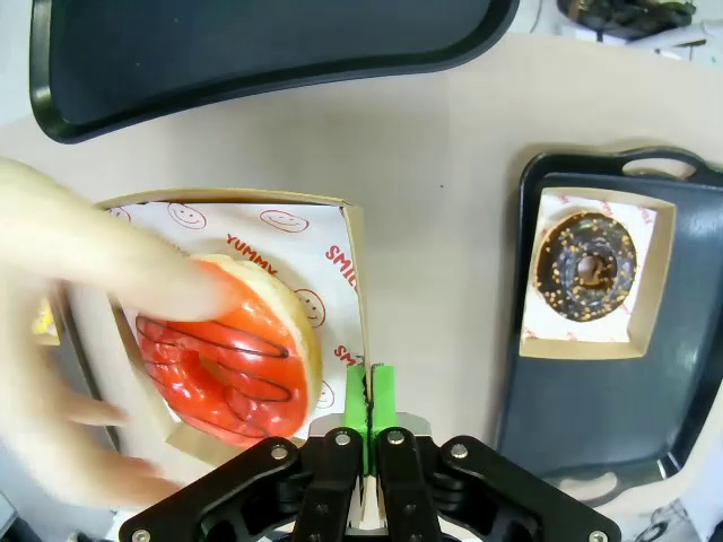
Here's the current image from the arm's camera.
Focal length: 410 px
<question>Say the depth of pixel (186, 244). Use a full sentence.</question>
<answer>As far as I can tell, pixel (186, 244) is 15.9 cm from the camera.</answer>
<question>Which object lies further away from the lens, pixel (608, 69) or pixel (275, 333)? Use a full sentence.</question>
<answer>Checking pixel (608, 69) against pixel (275, 333), the farther from the camera turns out to be pixel (608, 69).</answer>
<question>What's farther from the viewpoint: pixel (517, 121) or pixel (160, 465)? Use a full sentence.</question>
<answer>From the camera's viewpoint, the farther of pixel (517, 121) and pixel (160, 465) is pixel (160, 465).</answer>
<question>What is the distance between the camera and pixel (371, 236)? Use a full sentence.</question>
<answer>The range from the camera to pixel (371, 236) is 35.2 cm.</answer>
